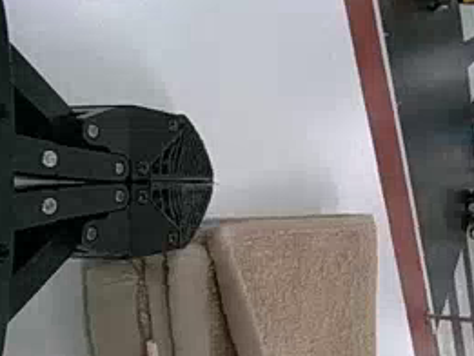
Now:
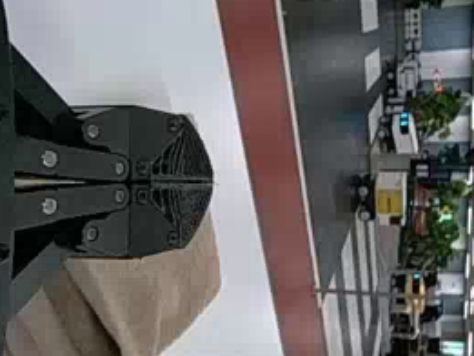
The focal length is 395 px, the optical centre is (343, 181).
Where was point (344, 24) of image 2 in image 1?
[443, 35]
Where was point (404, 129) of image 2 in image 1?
out of view
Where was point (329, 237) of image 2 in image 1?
[440, 259]
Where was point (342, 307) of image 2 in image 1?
[457, 333]
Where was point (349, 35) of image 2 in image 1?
[450, 46]
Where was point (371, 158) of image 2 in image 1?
out of view
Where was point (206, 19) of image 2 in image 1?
[350, 72]
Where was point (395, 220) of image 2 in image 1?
out of view
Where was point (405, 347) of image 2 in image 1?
out of view
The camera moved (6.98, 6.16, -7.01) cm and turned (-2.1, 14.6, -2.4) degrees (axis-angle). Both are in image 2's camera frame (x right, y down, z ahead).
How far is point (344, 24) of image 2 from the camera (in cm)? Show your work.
Match in image 1: (443, 35)
Lens distortion: small
Corrected for the turn = (443, 35) rotated by (2.1, -14.6, 2.4) degrees = (347, 26)
Disparity in x = 347 - 344 = 3 px, too small to triangulate
Depth ≈ 508.5 cm
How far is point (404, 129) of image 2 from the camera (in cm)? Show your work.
Match in image 1: out of view, so can't triangulate
Depth ≈ 750.7 cm
